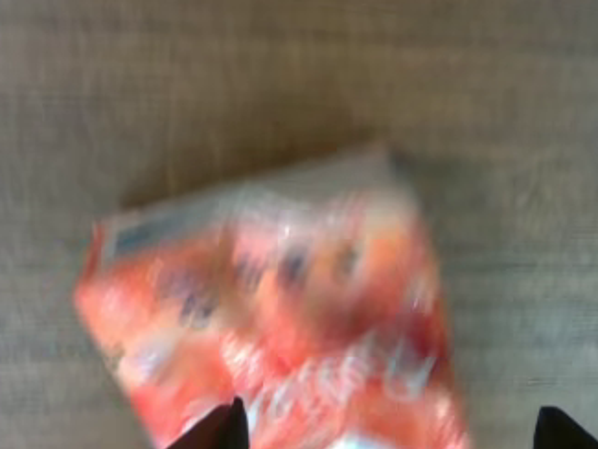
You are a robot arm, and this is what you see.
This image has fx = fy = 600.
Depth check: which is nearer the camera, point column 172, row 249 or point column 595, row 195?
point column 172, row 249
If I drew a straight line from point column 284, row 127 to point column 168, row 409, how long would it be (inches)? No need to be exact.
2 inches
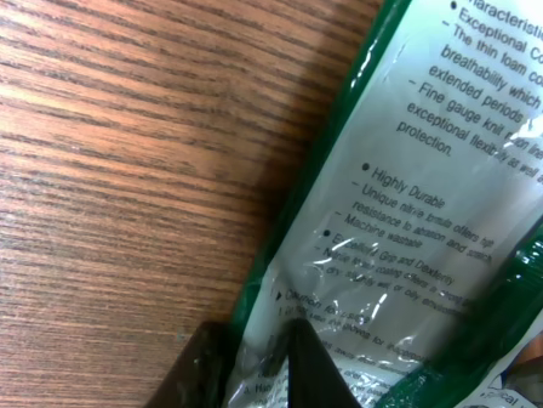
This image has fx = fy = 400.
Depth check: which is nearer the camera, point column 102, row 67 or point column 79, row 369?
point column 102, row 67
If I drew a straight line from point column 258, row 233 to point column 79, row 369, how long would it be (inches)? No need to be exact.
2 inches
